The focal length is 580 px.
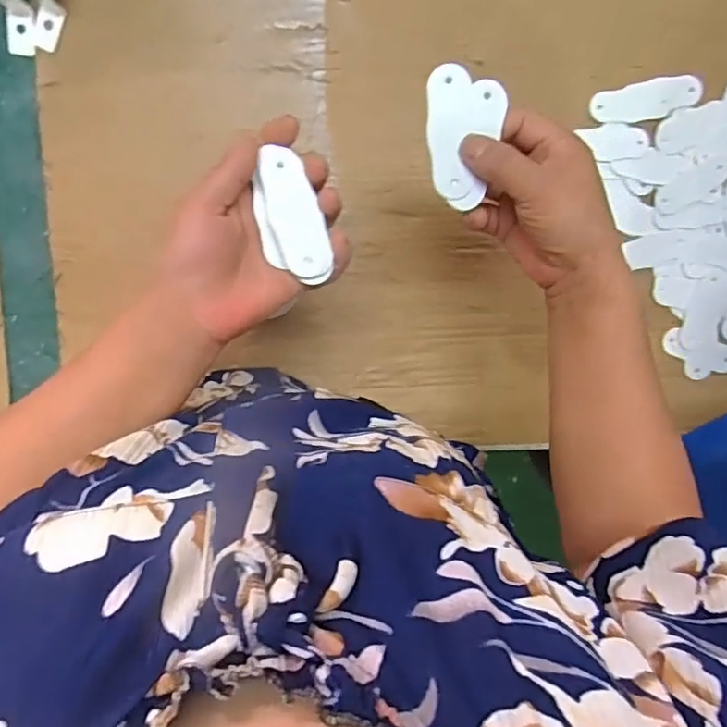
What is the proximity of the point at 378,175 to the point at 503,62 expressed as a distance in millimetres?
152

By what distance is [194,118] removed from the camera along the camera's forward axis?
514 millimetres

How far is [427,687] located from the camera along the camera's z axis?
171mm

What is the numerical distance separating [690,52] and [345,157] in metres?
0.32

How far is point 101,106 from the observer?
51.2 centimetres

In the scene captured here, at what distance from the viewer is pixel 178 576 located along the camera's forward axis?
0.20 metres

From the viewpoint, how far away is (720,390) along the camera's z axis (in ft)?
1.86

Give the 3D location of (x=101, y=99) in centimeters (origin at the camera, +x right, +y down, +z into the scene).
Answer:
(-23.1, -23.2, 51.1)

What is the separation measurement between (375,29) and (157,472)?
43.5cm

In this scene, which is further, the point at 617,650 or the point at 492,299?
the point at 492,299

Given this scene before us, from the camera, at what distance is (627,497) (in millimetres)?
345

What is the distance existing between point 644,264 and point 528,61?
216 millimetres

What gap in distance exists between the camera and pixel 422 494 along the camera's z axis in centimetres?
24.5

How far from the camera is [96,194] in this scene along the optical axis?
1.699 ft

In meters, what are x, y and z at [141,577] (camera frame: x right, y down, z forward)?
(-0.076, 0.074, 0.200)

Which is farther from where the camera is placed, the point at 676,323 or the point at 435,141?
the point at 676,323

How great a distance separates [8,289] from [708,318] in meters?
0.66

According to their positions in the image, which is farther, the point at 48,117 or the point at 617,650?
the point at 48,117

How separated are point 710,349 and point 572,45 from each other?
313mm

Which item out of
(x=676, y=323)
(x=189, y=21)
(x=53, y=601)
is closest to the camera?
(x=53, y=601)

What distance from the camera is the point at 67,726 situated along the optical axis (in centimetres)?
15.3

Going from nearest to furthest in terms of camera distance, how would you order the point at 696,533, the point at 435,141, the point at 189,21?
the point at 696,533, the point at 435,141, the point at 189,21

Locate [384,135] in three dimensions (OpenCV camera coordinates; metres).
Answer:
(0.019, -0.206, 0.525)
